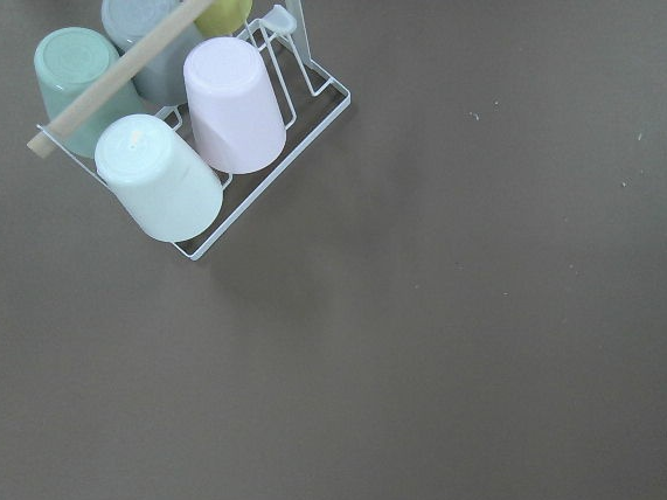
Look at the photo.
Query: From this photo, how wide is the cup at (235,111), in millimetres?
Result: approx. 64 mm
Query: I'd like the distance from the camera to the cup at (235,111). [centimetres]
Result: approx. 40 cm
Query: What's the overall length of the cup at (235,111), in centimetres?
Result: approx. 10 cm
